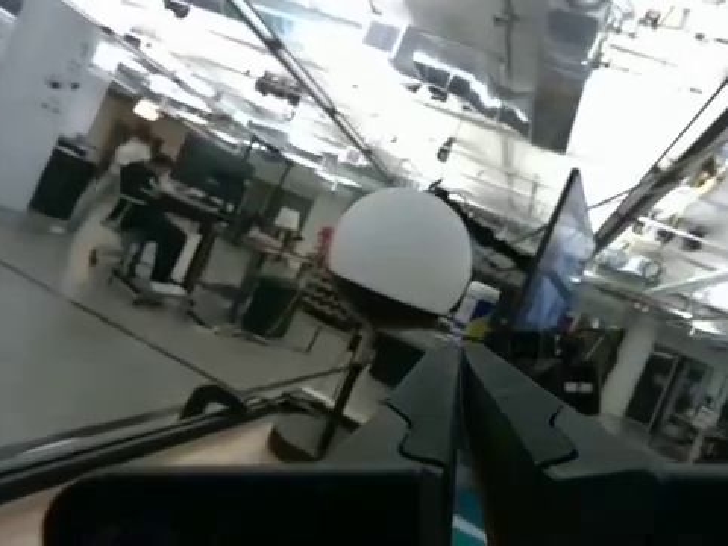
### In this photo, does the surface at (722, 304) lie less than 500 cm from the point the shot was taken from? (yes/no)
Yes

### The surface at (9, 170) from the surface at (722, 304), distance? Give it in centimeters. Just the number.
592.1

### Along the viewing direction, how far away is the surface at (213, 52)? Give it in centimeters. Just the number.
446.6

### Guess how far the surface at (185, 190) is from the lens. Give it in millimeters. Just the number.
4297

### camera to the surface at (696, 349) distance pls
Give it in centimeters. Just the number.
376.8

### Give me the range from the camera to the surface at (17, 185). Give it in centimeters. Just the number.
429.4

